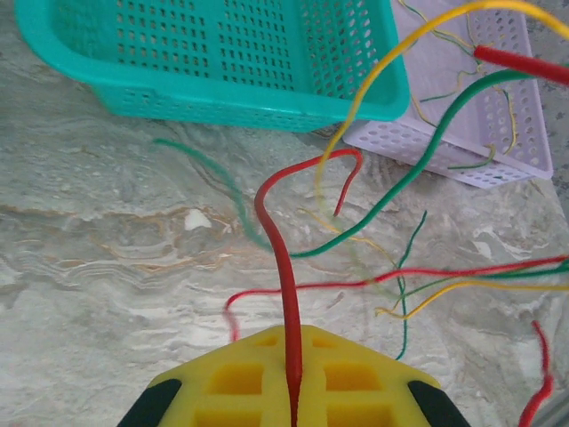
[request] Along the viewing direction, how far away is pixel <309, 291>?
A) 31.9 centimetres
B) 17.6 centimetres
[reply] A) 31.9 centimetres
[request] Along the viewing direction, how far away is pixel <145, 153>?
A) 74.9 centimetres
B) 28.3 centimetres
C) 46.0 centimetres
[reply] B) 28.3 centimetres
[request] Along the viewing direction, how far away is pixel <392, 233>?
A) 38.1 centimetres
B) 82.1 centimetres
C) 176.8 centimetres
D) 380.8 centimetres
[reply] A) 38.1 centimetres
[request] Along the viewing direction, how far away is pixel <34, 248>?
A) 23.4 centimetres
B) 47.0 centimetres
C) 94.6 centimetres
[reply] A) 23.4 centimetres
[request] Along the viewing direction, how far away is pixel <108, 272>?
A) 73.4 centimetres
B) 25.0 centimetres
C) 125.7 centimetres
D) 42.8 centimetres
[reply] B) 25.0 centimetres
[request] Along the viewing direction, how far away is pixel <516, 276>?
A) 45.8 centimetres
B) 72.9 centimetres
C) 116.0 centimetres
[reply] A) 45.8 centimetres
